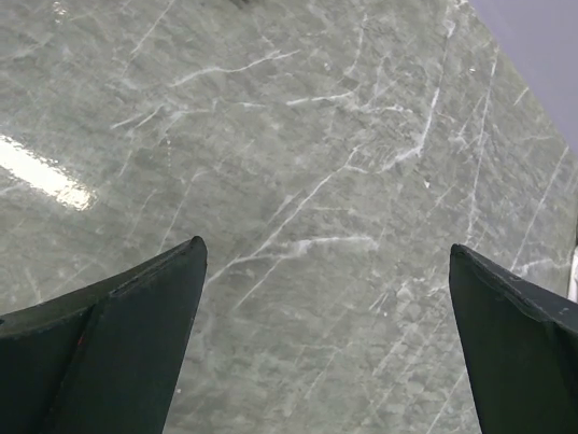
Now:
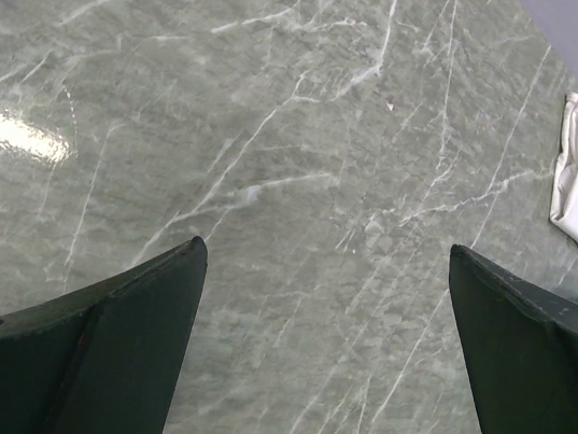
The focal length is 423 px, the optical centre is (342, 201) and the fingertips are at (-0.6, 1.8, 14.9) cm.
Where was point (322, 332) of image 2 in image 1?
[350, 390]
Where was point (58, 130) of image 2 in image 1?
[155, 170]
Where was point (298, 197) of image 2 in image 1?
[341, 256]
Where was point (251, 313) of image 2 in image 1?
[288, 361]
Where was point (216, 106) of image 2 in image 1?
[283, 165]
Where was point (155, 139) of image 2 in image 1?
[230, 188]
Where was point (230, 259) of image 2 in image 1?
[277, 304]
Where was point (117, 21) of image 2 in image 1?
[216, 87]
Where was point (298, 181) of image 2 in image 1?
[343, 241]
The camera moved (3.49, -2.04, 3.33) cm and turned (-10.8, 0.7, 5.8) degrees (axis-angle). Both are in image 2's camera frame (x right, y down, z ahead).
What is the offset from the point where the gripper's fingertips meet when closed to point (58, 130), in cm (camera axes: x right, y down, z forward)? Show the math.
Match in image 1: (155, 170)
Lens distortion: small
With the camera's turn undone = (155, 170) rotated by (10.8, -0.7, -5.8) degrees = (137, 108)
Shift in x = 137 - 58 = 79 px
Pixels from centre = 137 - 342 = -205 px
Depth = (focal length * move right - pixels from centre * move ahead) / shift = (423 * 3.49 - (-205) * 3.33) / 79 = (1476.27 - (-682.65)) / 79 = 2158.92 / 79 = 27.3 cm
Right of the camera ~ -18.7 cm
Down from the camera ~ -4.7 cm
Offset = (right, down, depth) - fingertips = (-18.7, -4.7, 27.3) - (-0.6, 1.8, 14.9) = (-18.1, -6.5, 12.4) cm
Is that point where the fingertips would close? no
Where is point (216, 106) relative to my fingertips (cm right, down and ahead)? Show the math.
Match in image 1: (283, 165)
Lens distortion: small
With the camera's turn undone = (283, 165) rotated by (10.8, -0.7, -5.8) degrees = (268, 89)
Shift in x = 268 - 216 = 52 px
Pixels from centre = 268 - 342 = -74 px
Depth = (focal length * move right - pixels from centre * move ahead) / shift = (423 * 3.49 - (-74) * 3.33) / 52 = (1476.27 - (-246.42)) / 52 = 1722.69 / 52 = 33.1 cm
Right of the camera = (x - centre x) * depth / focal length = (216 - 342) * 33.1 / 423 = -9.9 cm
Down from the camera = (y - centre y) * depth / focal length = (106 - 201) * 33.1 / 423 = -7.4 cm
Offset = (right, down, depth) - fingertips = (-9.9, -7.4, 33.1) - (-0.6, 1.8, 14.9) = (-9.3, -9.2, 18.2) cm
Is that point where the fingertips would close? no
